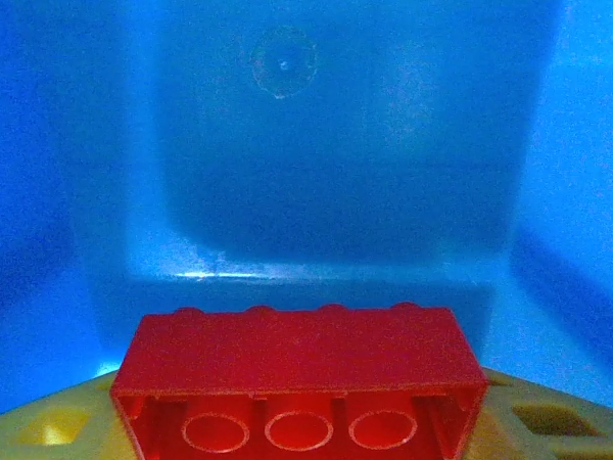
Query: What's the distance from my viewpoint to pixel (436, 57) in m?
Result: 0.095 m
Query: what is distance of pixel (36, 164) to the camera
In m, please.
Result: 0.099 m
Query: i need the depth for pixel (352, 101)
In m, please.
Result: 0.099 m
Query: Give me the range from the camera to pixel (499, 382). In m, please.
Result: 0.080 m
Query: Estimate the camera's range to pixel (366, 123). In m, please.
Result: 0.101 m
Query: Does pixel (509, 198) lie beyond 0.07 m of the camera?
Result: Yes
Query: Pixel (352, 101) from pixel (366, 123), distance in m?
Result: 0.006 m
Query: camera to pixel (18, 135) distance pls
In m, please.
Result: 0.093 m
